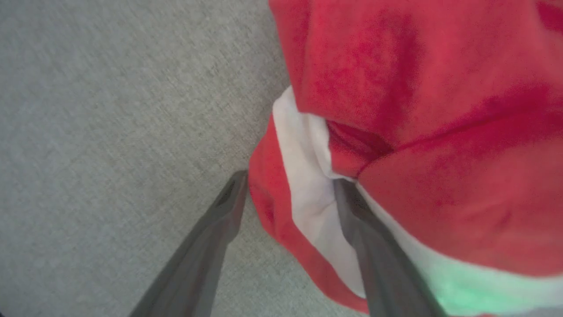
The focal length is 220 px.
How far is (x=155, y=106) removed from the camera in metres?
0.097

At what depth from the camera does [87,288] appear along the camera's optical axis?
0.342ft

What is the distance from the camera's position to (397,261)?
0.062 m

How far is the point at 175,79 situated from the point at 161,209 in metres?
0.061

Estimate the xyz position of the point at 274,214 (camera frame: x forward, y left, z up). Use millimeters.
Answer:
(96, 3, -25)

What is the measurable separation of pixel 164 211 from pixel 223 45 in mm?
82

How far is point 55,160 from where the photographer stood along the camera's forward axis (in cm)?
9.7

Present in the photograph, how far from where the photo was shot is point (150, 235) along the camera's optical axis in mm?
102

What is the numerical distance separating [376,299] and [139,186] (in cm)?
10.5

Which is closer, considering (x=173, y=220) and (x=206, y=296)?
(x=206, y=296)

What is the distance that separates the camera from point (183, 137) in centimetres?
9.9

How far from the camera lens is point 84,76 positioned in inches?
3.71

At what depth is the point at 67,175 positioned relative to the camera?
0.321 ft

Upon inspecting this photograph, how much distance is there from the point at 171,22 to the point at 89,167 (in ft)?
0.250

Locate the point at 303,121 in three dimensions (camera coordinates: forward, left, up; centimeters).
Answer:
(8.8, -0.9, 1.4)

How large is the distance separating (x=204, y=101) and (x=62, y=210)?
86mm

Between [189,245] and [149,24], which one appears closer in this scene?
[189,245]

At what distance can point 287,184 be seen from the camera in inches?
3.69

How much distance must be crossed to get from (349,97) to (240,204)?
6.0cm

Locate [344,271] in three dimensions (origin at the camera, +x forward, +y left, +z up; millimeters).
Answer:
(86, -25, -46)

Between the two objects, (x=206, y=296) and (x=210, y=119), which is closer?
(x=206, y=296)
